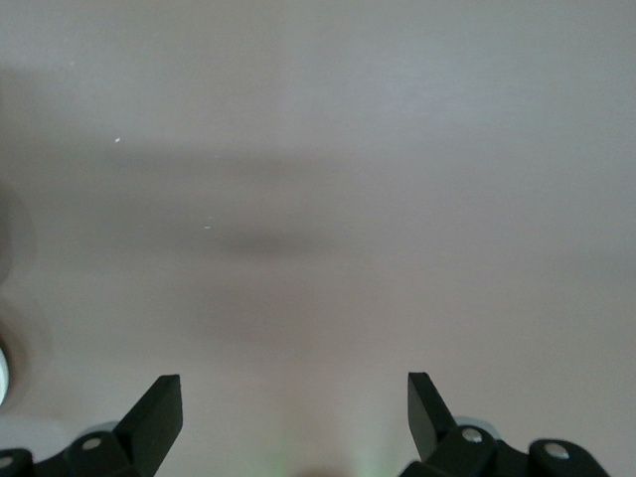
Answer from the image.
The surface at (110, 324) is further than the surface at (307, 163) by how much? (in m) 0.09 meters
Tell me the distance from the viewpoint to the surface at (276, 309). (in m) 0.56 meters
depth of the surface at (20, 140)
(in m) 0.51 meters
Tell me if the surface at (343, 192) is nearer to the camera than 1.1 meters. yes
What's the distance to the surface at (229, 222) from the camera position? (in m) 0.52 meters
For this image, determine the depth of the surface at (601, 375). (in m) 0.55 meters
